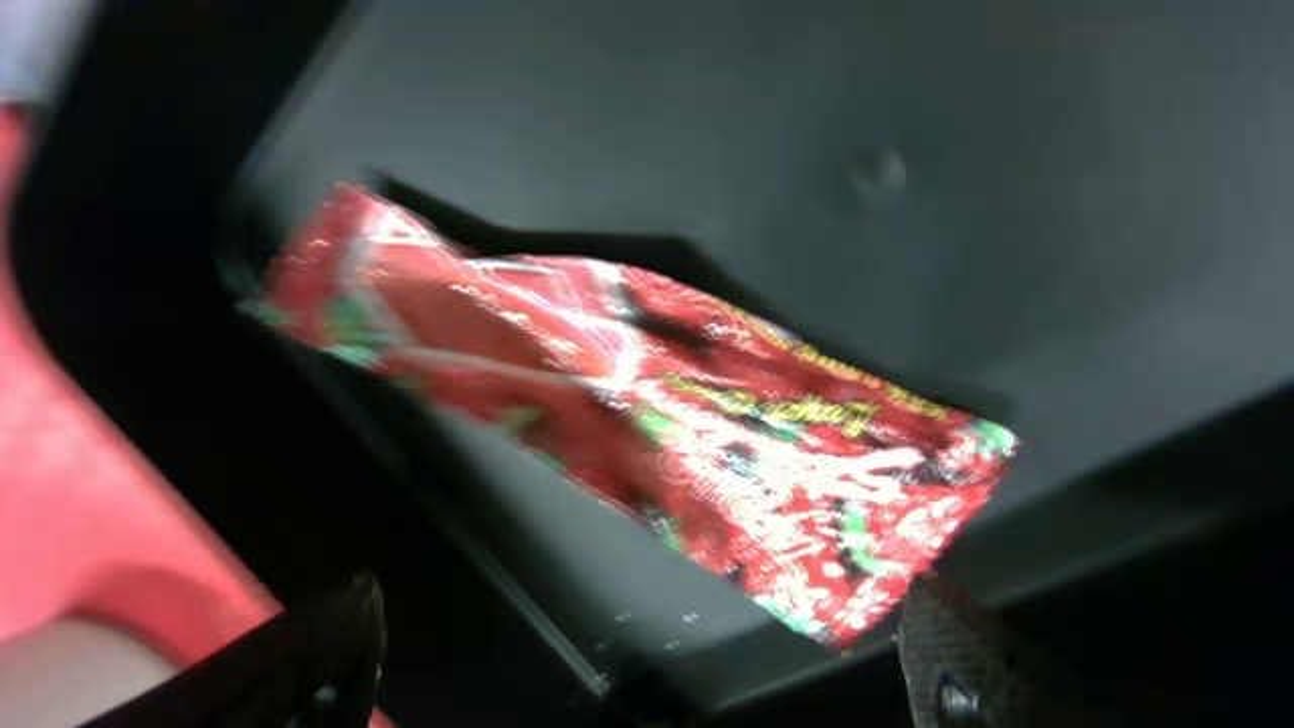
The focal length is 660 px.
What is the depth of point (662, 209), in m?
0.12
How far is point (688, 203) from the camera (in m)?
0.12
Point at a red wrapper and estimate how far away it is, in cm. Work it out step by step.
Position in the image: (805, 476)
Opposite edges: (285, 252), (941, 547)
Apparent size = √((941 - 285)² + (547 - 252)²) = 719 px
Real size ≈ 14.3 cm
Depth = focal length × real size / apparent size = 660 × 14.3 / 719 = 13.1 cm
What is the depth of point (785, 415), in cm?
11.9
